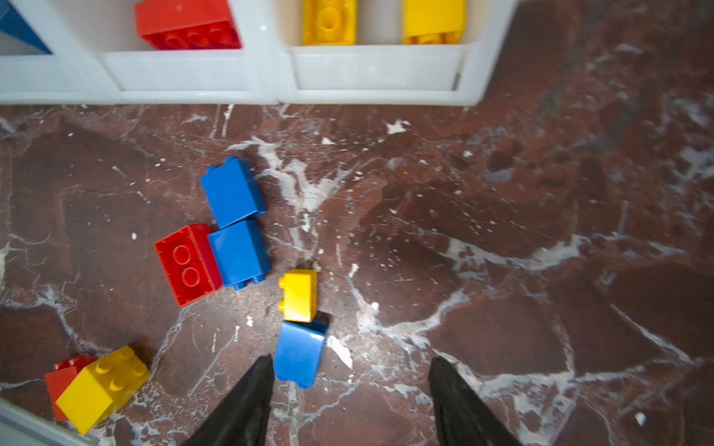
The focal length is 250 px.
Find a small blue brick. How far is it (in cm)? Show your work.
Position in the image: (236, 242)
Edges: (230, 225), (249, 280)
Size in the image = √((249 - 230)² + (280 - 225)²) = 58 px
Actual size ≈ 3.9 cm
Depth = focal length × actual size / size in the image = 250 × 3.9 / 58 = 16.8 cm
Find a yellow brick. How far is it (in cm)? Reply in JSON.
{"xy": [110, 380], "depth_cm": 18.8}
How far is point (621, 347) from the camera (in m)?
0.166
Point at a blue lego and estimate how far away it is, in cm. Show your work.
Position in the image: (236, 203)
Edges: (221, 165), (243, 219)
Size in the image = √((243 - 221)² + (219 - 165)²) = 58 px
Actual size ≈ 3.9 cm
Depth = focal length × actual size / size in the image = 250 × 3.9 / 58 = 16.8 cm
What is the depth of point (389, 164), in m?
0.180
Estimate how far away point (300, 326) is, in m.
0.178
